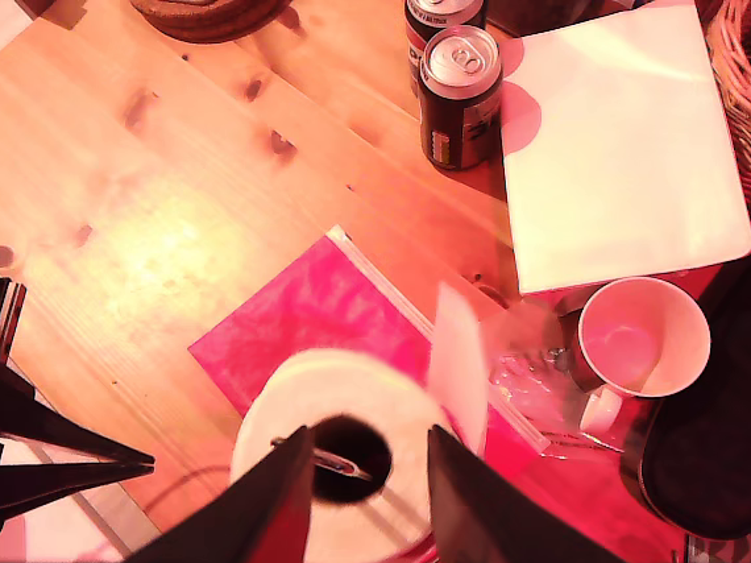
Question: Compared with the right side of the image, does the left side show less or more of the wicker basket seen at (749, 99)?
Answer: less

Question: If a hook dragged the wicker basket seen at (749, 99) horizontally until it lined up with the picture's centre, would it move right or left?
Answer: left

